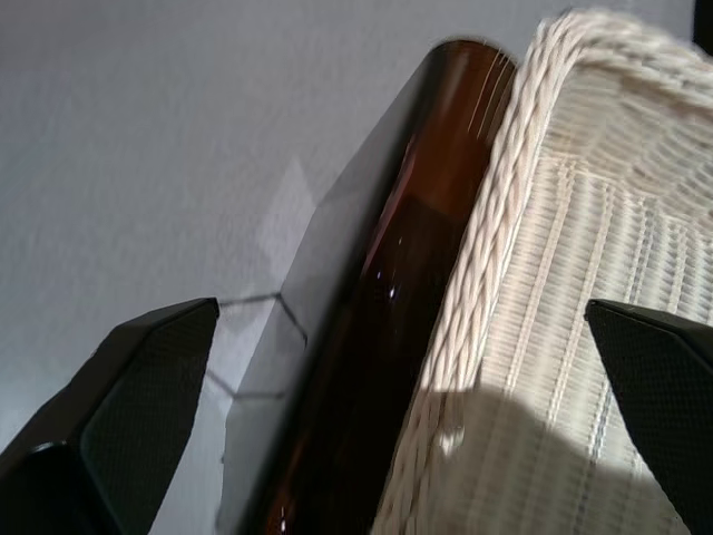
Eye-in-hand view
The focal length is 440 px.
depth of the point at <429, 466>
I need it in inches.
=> 5.0 in
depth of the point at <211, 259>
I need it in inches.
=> 20.1 in
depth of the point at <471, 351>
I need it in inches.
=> 5.3 in
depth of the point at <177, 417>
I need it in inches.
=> 3.5 in
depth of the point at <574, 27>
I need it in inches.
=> 5.8 in
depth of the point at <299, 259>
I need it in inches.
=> 20.6 in
